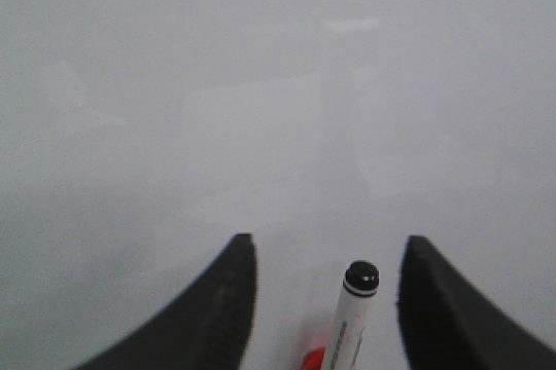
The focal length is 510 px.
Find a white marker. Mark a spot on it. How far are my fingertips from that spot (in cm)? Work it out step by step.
Where the fingertips would meet: pixel (328, 270), depth ≈ 11.6 cm
White marker: pixel (360, 281), depth ≈ 20.8 cm
Ahead = object depth − fingertip depth = 20.8 − 11.6 = 9.2 cm
Right of the fingertips ≈ 1.3 cm
Down from the fingertips ≈ 3.0 cm
Total distance = √(ahead² + right² + down²) = √(9.2² + 1.3² + 3.0²) = 9.8 cm
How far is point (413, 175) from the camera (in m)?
0.231
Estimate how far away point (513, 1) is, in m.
0.218
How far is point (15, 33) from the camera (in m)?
0.156
